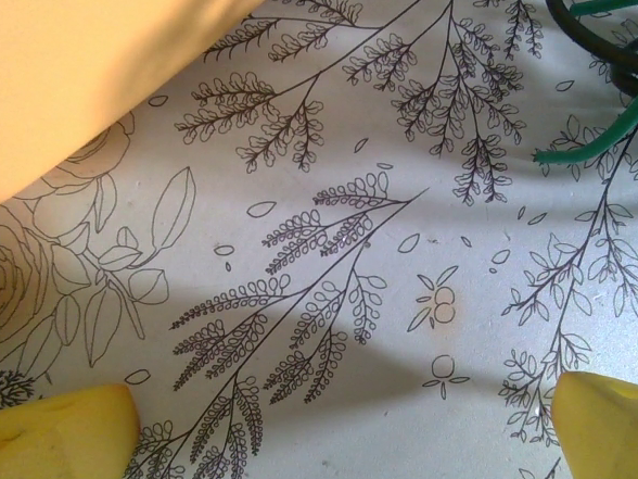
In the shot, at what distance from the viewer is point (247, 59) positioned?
10.7 cm

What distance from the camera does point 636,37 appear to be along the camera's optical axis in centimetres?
11.3

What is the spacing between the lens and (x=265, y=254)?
0.101 meters

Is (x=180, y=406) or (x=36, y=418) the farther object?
(x=180, y=406)

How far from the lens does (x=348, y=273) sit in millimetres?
102

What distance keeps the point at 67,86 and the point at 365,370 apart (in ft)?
0.272

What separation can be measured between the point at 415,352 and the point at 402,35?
0.266 feet

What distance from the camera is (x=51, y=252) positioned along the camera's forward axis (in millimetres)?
99

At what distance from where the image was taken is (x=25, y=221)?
100mm

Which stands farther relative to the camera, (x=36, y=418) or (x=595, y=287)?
(x=595, y=287)

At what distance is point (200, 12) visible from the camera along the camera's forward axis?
8.6 cm

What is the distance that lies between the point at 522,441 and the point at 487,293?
0.036 metres

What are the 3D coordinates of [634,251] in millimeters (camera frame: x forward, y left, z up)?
(106, -82, -3)

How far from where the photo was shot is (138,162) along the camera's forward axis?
0.103 meters

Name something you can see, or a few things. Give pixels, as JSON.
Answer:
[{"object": "green cable", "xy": [627, 124]}]

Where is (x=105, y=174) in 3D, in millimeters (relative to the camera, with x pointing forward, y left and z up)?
(102, 51, 15)

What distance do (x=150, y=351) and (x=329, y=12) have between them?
9.5 centimetres
